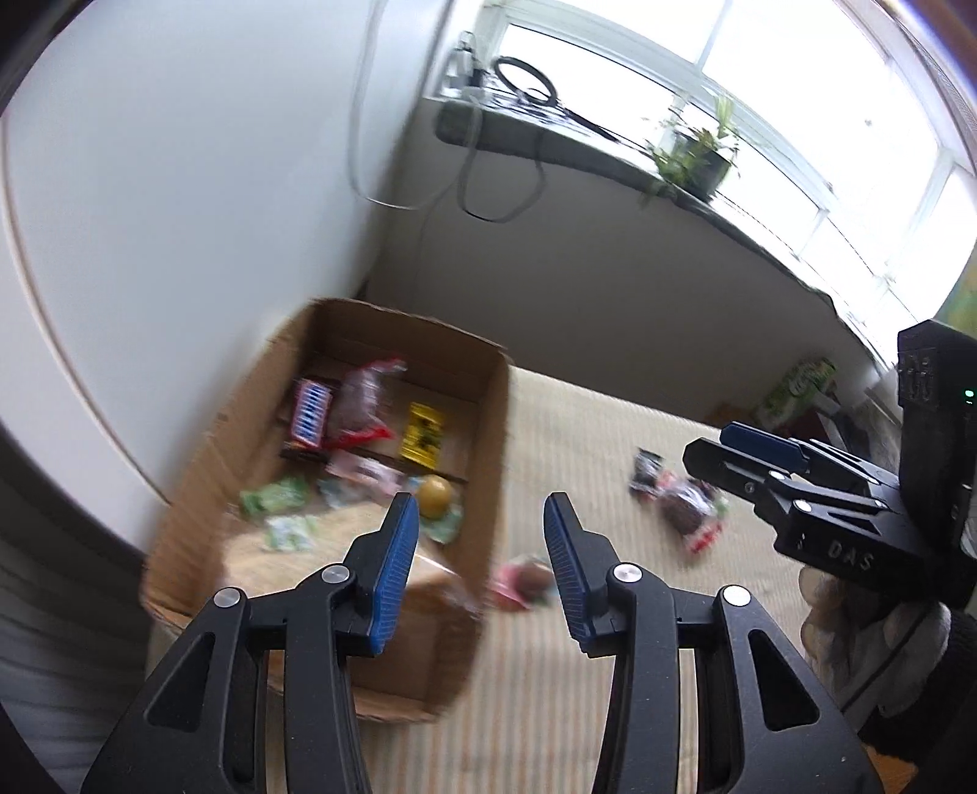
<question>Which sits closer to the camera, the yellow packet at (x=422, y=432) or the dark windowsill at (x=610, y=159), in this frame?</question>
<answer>The yellow packet.</answer>
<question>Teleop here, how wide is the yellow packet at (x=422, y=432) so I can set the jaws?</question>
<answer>Around 2.8 cm.</answer>
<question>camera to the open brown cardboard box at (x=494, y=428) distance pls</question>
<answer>Around 25.9 cm.</answer>
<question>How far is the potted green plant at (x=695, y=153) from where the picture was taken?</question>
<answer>Around 46.6 cm.</answer>
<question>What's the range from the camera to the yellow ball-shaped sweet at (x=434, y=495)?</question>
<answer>Around 24.0 cm.</answer>
